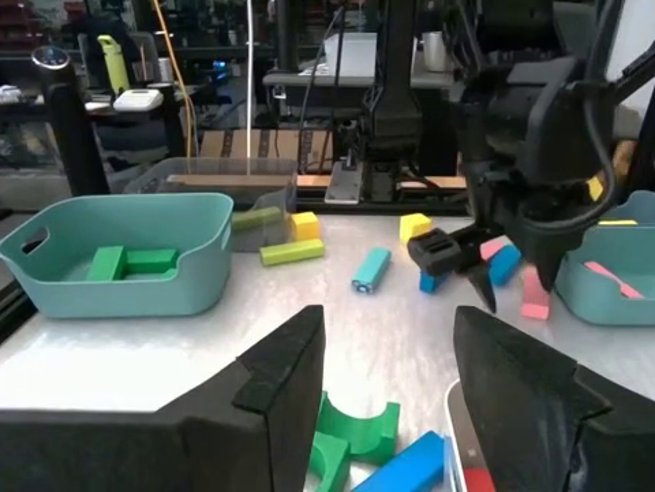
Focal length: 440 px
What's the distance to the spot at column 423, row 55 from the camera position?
The spot at column 423, row 55 sits about 973 mm away.
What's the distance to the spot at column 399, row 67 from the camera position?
The spot at column 399, row 67 sits about 551 mm away.
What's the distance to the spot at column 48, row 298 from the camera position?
The spot at column 48, row 298 sits about 414 mm away.
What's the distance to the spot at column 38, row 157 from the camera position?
The spot at column 38, row 157 sits about 3407 mm away.
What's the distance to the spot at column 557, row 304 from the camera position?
The spot at column 557, row 304 sits about 435 mm away.
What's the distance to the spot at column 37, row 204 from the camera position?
The spot at column 37, row 204 sits about 2941 mm away.
